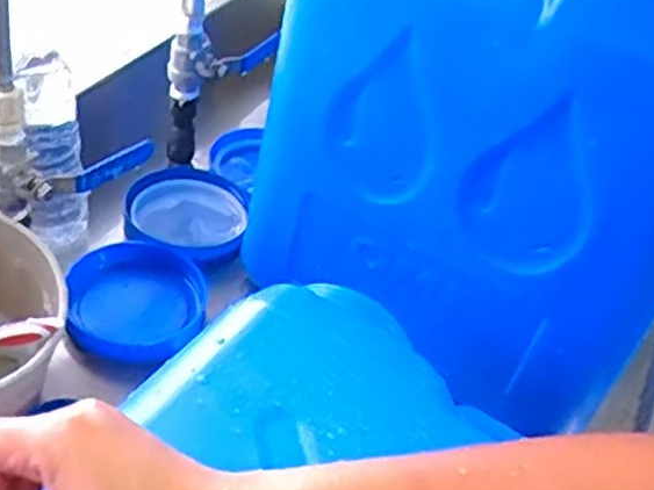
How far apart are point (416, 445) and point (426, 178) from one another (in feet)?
0.67

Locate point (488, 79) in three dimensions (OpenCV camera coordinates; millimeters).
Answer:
(99, -102, 524)

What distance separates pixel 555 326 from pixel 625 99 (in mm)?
172

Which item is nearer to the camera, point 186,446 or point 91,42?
point 186,446

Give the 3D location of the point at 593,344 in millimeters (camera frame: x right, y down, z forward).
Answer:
(185, 70, 603)

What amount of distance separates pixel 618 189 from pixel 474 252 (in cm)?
10.1

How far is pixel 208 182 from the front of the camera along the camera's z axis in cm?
81.8

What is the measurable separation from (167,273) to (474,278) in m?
0.28

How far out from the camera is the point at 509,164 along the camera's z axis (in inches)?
21.32

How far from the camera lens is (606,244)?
1.843 ft

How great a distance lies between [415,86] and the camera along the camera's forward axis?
552 millimetres

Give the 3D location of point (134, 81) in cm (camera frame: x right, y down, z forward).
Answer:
(-19.3, -16.3, 81.8)

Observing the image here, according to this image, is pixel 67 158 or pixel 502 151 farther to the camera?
pixel 67 158

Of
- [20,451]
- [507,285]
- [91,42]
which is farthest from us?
[91,42]

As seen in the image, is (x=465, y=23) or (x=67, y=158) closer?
(x=465, y=23)

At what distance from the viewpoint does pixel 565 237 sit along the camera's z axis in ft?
1.82

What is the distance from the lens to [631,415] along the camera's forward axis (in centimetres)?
72.3

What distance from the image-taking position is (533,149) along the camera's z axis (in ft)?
1.73

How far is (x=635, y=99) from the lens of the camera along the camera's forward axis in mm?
493

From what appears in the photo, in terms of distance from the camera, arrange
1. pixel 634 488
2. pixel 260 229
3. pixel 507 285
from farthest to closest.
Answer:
pixel 260 229
pixel 507 285
pixel 634 488

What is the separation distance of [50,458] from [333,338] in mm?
211

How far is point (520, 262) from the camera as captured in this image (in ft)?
1.88

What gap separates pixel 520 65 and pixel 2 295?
42.2 centimetres
